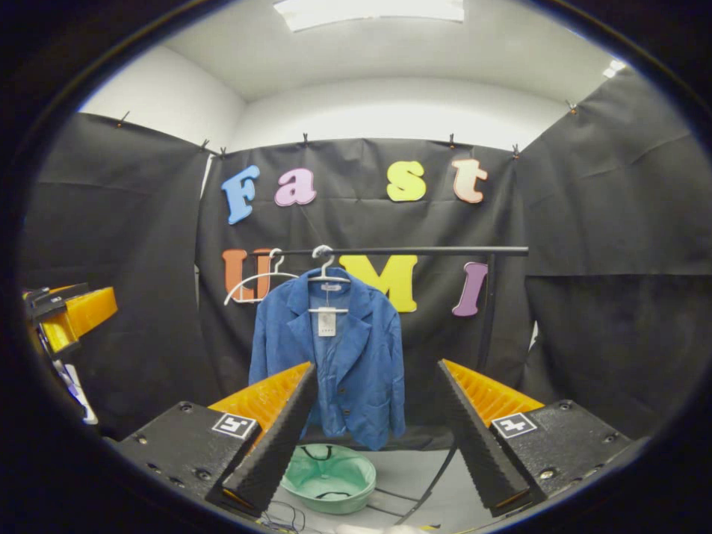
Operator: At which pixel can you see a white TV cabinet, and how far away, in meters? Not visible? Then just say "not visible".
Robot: not visible
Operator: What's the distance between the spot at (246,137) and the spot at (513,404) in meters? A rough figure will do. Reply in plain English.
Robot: Going straight from the spot at (246,137) to the spot at (513,404) covers 2.28 meters.
